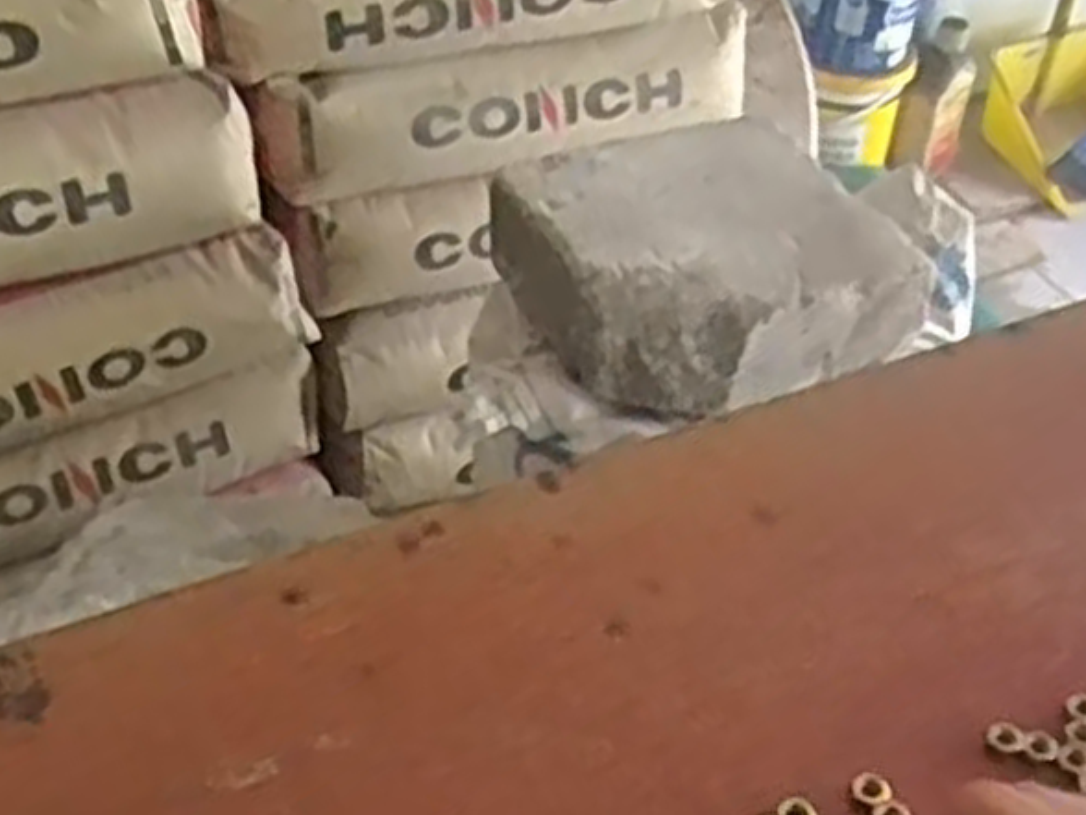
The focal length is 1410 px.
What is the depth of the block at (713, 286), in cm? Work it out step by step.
Opposite edges: (493, 262), (933, 262)
Physical size ~ 26.7 cm
Size in pixels = 933 - 493 = 440 px
Distance from the camera = focal length * physical size / size in pixels = 1410 * 26.7 / 440 = 85.6 cm
